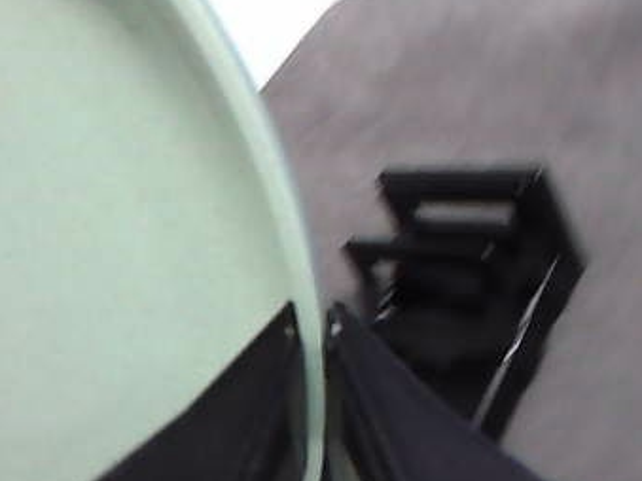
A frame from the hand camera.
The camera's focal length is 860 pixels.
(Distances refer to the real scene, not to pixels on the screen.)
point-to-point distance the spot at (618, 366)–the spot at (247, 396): 0.402 m
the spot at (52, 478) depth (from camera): 0.180 m
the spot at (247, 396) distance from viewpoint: 0.101 m
